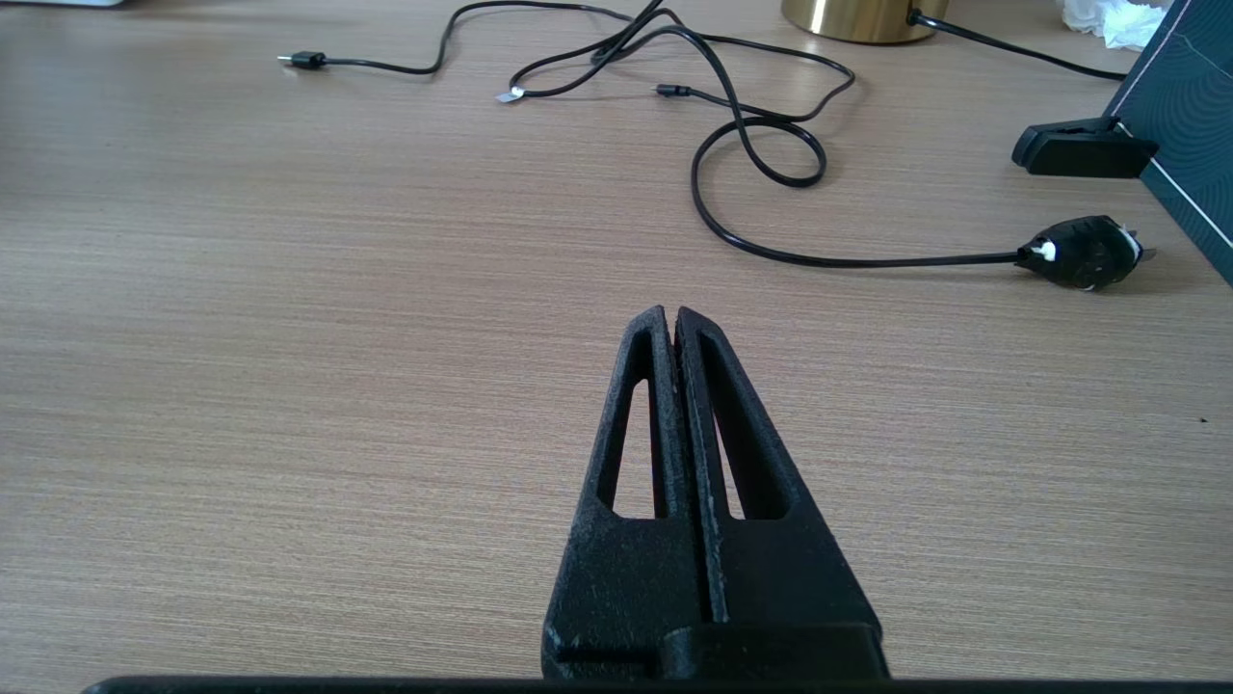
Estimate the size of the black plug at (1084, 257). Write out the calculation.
Physical size ≈ 3.2 cm
Edge pixels: (1072, 220), (1095, 289)
Size in the image = √((1095 − 1072)² + (289 − 220)²) = 73 px
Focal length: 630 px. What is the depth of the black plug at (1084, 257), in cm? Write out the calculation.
Distance = focal length × physical size / size in the image = 630 × 3.2 / 73 = 27.6 cm
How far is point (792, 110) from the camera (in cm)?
37.9
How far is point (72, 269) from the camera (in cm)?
28.2
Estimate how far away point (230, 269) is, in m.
0.282
